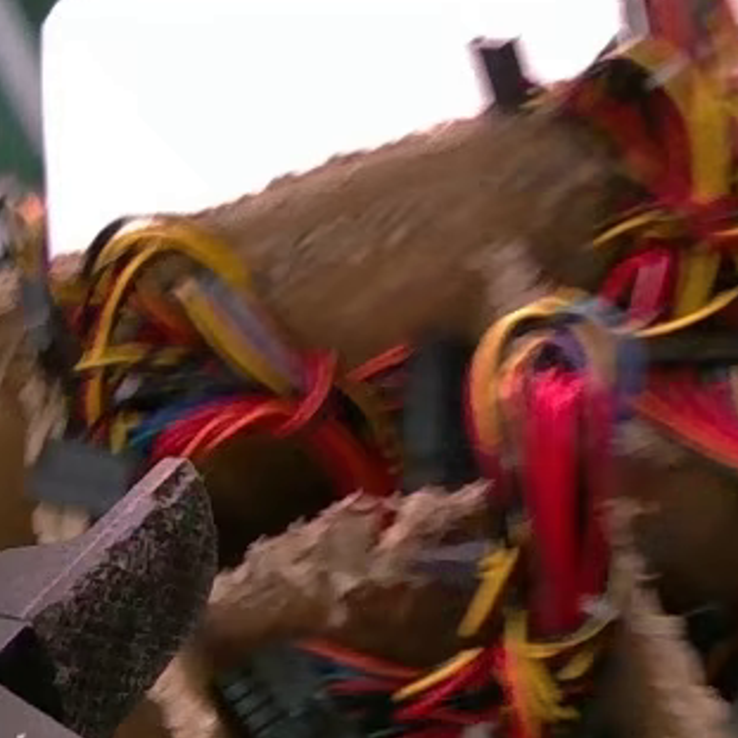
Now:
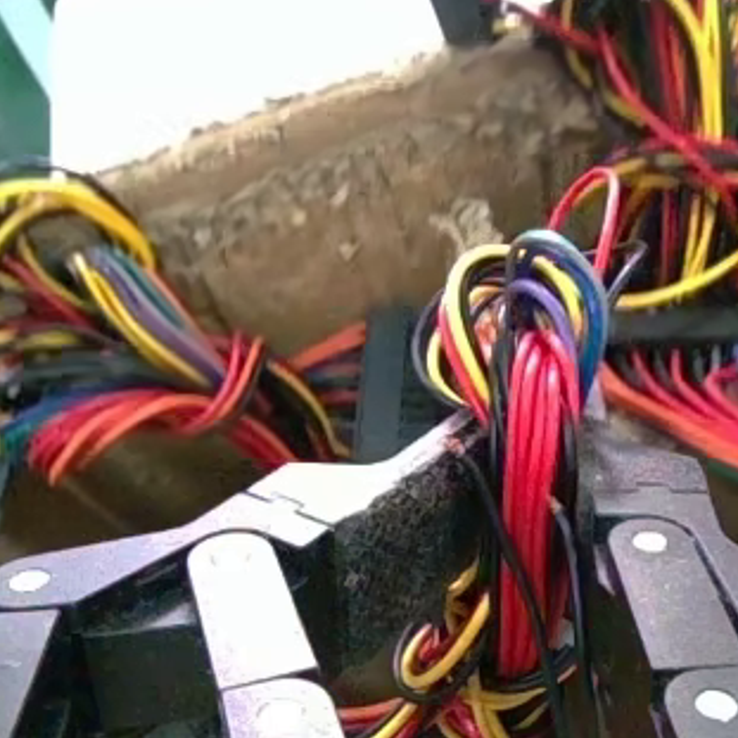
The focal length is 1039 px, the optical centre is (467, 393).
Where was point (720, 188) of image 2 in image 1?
[713, 240]
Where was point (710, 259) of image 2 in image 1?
[701, 297]
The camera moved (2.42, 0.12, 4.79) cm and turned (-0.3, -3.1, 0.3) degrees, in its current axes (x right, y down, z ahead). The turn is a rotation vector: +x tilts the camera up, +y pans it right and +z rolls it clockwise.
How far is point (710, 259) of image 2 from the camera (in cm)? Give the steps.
Match in image 1: (701, 297)
Lens distortion: small
Without the rotation = (701, 297) rotated by (0.3, 3.1, -0.3) degrees = (760, 289)
Parallax in x = 760 - 710 = 50 px
Pixels from centre = 760 - 467 = 293 px
Depth = (focal length * move right - pixels from centre * move ahead) / parallax = (1039 * 2.42 - 293 * 4.79) / 50 = (2514.38 - 1403.47) / 50 = 1110.91 / 50 = 22.2 cm
